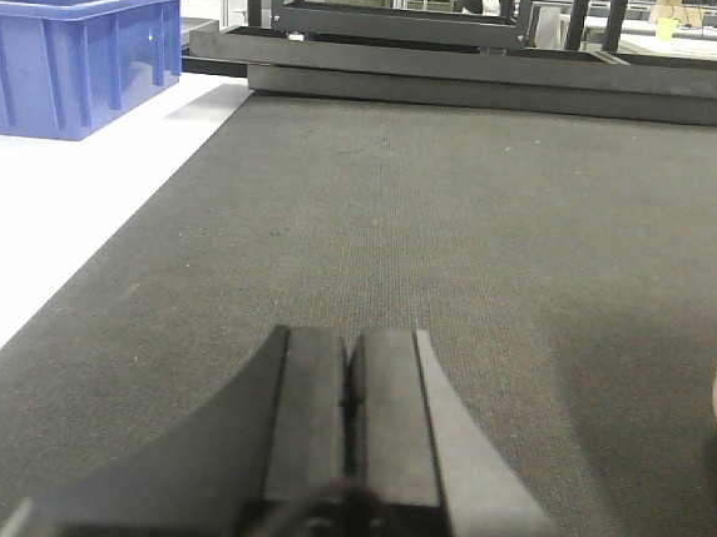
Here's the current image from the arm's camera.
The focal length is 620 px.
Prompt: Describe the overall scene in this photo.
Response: A dark grey, ribbed mat covers most of a work surface, with a white area and a blue plastic container to the left. Dark metal framing runs across the back, with a cluttered background behind it. The blurry gripper reaches in from the bottom.

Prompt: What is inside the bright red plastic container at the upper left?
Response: The container is blue, not red, and its contents can't be seen.

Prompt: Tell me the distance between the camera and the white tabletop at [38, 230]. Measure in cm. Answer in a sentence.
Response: The white tabletop at [38, 230] sits 48.8 centimeters from the camera.

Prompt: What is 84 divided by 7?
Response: It is 12.

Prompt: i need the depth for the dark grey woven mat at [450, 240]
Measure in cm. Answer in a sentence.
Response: In this image, the depth of the dark grey woven mat at [450, 240] is roughly 51.6 centimeters.

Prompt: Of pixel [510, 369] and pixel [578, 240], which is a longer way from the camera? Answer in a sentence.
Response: Of pixel [510, 369] and pixel [578, 240], the one farther from the camera is pixel [578, 240].

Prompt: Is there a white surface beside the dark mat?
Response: Yes, on its left side.

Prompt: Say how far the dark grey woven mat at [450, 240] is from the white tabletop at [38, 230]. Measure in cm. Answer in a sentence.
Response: The distance of the dark grey woven mat at [450, 240] from the white tabletop at [38, 230] is about 33.4 centimeters.

